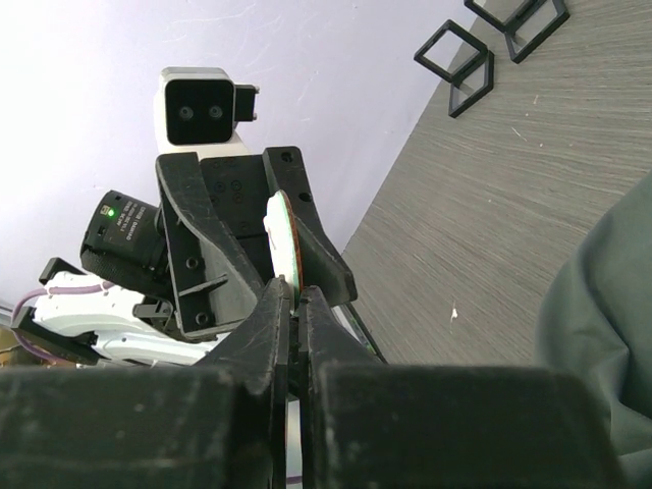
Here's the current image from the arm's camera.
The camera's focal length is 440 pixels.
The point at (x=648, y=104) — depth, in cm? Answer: 35.8
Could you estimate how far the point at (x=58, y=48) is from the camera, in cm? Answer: 60.9
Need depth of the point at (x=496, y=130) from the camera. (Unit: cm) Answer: 51.9
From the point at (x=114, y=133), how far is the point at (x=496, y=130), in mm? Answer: 545
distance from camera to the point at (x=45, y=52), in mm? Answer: 607
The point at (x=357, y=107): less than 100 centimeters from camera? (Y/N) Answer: Y
